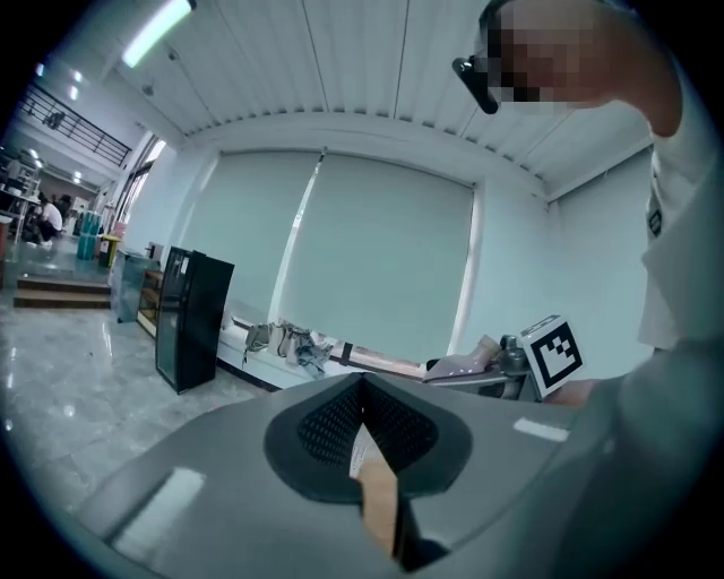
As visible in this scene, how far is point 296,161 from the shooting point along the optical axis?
169.2 centimetres

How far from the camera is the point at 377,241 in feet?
5.19

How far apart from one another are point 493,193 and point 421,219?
0.86 meters

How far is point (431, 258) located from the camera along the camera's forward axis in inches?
60.77

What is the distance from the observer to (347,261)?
1585 millimetres

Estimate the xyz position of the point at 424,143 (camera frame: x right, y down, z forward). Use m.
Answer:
(0.629, -1.461, 1.348)

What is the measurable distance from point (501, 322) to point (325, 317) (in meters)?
1.66

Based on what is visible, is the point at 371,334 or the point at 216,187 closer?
the point at 371,334

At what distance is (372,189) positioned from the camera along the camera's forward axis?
1617 mm

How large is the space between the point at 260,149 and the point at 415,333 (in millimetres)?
2958

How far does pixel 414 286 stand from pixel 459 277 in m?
0.47

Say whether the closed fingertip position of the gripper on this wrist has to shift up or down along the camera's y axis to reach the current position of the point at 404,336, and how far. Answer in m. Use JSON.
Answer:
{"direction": "down", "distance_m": 0.389}

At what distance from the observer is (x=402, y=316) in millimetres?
1527

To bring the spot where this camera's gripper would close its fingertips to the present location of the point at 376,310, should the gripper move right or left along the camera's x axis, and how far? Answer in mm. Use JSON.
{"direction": "right", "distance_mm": 121}

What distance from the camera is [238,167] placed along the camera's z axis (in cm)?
174.5

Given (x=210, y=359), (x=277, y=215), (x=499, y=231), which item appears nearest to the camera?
(x=210, y=359)

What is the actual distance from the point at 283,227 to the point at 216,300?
3.170 feet

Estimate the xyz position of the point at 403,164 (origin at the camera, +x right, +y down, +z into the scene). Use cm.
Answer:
(45.1, -135.9, 160.3)

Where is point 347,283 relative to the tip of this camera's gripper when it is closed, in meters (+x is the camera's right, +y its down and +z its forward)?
(-0.139, -0.102, 1.463)

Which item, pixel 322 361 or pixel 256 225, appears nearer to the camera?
pixel 322 361

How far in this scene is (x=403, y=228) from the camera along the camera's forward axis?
1.57 meters

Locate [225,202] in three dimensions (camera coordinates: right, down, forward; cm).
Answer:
(-174.8, -110.0, 171.3)

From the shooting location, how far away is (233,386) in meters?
1.21

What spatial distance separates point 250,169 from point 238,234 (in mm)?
943

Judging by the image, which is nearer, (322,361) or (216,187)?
(322,361)

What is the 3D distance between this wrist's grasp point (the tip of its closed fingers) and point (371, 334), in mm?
1472

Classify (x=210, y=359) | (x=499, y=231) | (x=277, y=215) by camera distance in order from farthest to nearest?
1. (x=277, y=215)
2. (x=499, y=231)
3. (x=210, y=359)
